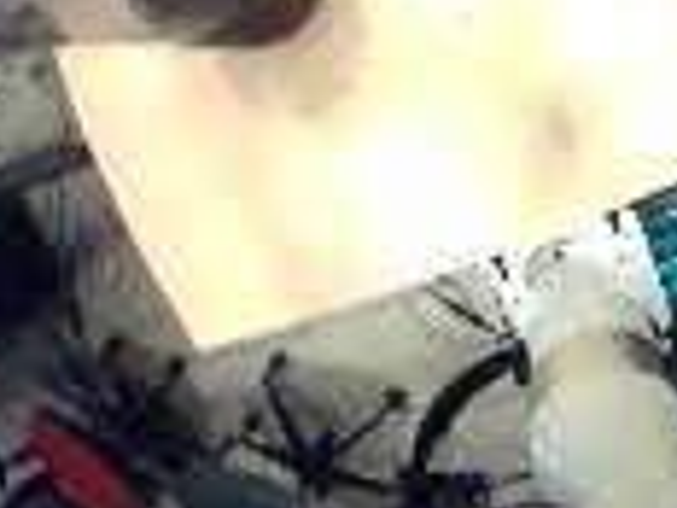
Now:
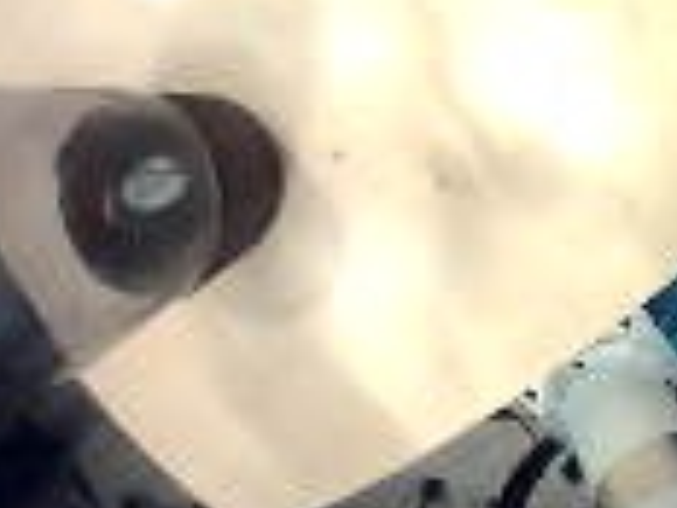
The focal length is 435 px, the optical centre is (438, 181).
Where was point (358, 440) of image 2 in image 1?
[327, 260]
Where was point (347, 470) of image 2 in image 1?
[308, 289]
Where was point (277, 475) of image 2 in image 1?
[240, 278]
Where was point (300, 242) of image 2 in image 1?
[328, 48]
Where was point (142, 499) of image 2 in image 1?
[126, 339]
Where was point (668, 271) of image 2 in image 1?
[673, 173]
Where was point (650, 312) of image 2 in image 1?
[642, 220]
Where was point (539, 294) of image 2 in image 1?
[536, 158]
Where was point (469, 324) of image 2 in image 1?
[462, 167]
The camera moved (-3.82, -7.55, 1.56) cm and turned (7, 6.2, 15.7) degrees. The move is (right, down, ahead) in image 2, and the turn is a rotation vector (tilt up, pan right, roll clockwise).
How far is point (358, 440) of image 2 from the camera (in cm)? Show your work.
Match in image 1: (327, 260)
Lens distortion: too large to triangulate
Estimated depth ≈ 32.5 cm
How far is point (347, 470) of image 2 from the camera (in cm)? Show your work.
Match in image 1: (308, 289)
Lens distortion: too large to triangulate
Estimated depth ≈ 33.0 cm
